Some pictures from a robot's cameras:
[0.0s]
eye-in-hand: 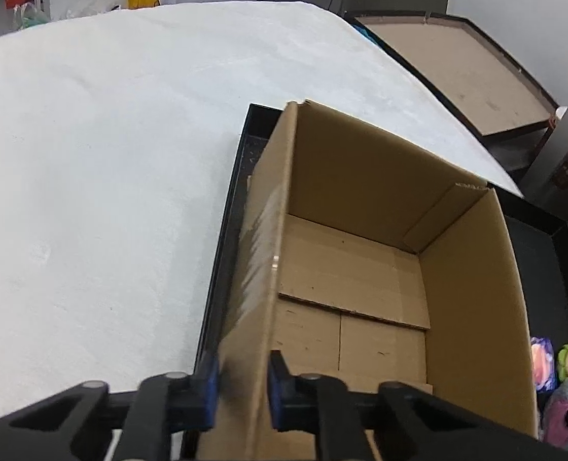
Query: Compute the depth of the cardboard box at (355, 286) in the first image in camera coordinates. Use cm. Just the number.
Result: 25.1
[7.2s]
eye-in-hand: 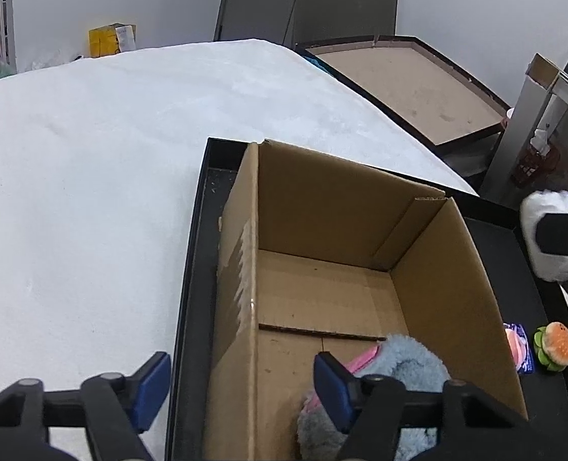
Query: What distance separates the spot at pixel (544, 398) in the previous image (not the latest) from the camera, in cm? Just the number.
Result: 25.5
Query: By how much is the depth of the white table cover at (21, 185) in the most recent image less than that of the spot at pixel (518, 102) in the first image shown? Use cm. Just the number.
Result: 34.5
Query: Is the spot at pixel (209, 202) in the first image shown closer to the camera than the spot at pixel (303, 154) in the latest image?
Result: No.
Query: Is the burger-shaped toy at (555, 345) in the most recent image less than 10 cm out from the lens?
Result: No.
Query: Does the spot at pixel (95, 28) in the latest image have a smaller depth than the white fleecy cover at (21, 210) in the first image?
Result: No.
